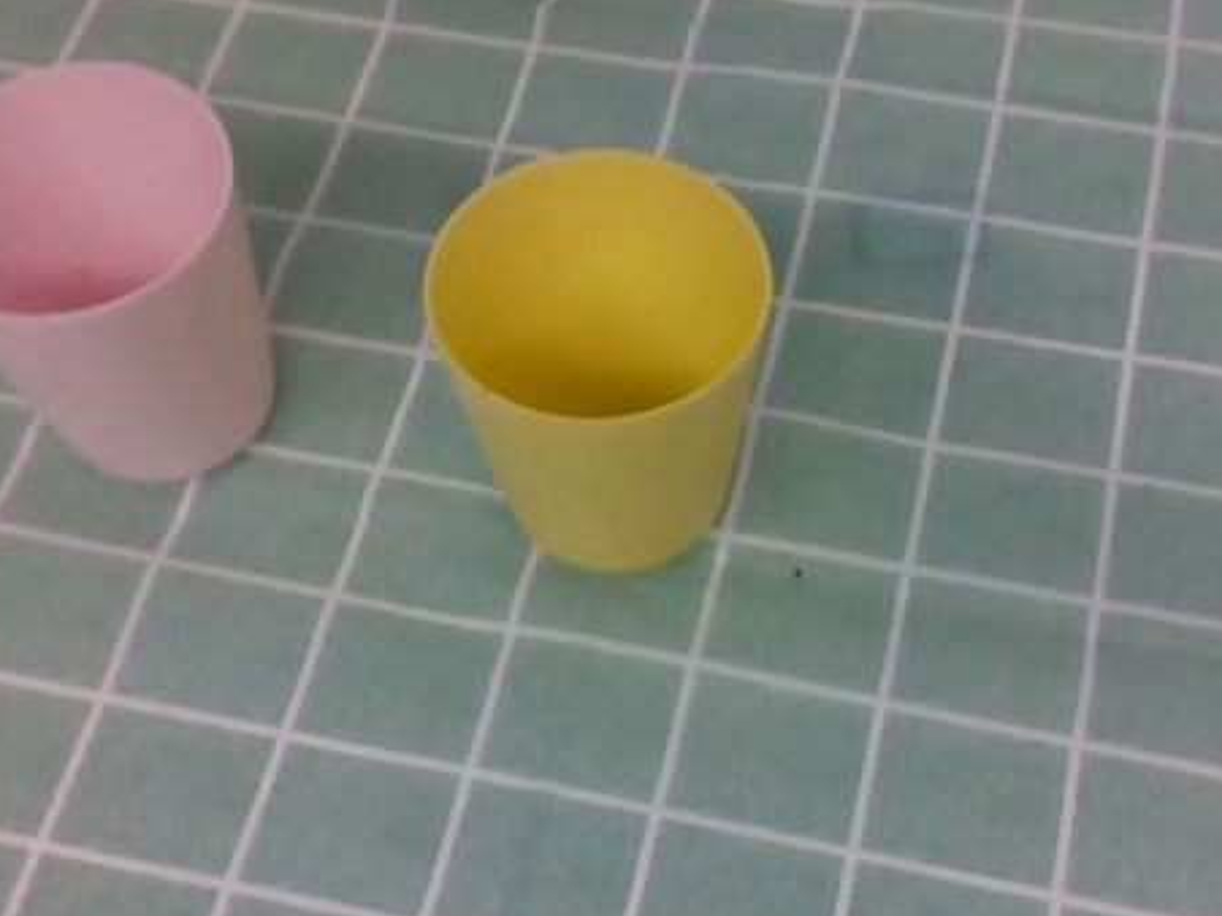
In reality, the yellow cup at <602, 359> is 7.6cm wide.
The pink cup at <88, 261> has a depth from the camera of 43.9cm.
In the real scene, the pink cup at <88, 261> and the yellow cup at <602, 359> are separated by 13.9cm, point to point.
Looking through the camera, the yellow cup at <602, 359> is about 43.6cm away.
